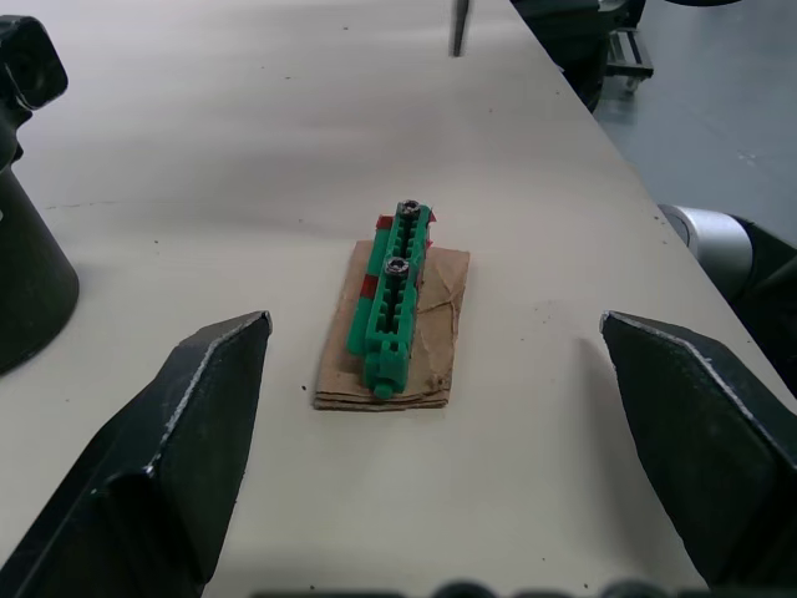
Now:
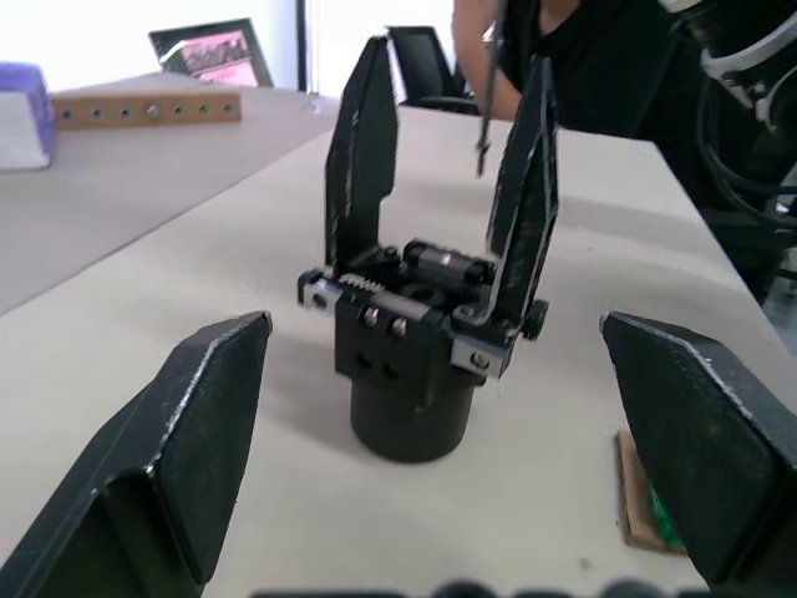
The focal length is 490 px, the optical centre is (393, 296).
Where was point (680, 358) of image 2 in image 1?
on the gripper
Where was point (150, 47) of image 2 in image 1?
out of view
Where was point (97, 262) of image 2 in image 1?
out of view
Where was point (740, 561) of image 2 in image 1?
on the gripper
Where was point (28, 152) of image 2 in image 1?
out of view
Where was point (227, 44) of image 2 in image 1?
out of view
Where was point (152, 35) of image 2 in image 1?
out of view
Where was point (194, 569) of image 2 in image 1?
on the gripper
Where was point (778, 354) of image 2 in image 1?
[572, 98]
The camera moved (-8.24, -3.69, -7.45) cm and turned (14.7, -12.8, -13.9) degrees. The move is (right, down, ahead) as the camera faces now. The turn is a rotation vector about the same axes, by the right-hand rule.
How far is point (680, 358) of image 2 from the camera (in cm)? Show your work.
Same point in image 1: it moves with the camera, so can't triangulate
Depth ≈ 7.4 cm
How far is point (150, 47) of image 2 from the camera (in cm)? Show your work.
Same point in image 1: out of view, so can't triangulate
Depth ≈ 85.0 cm
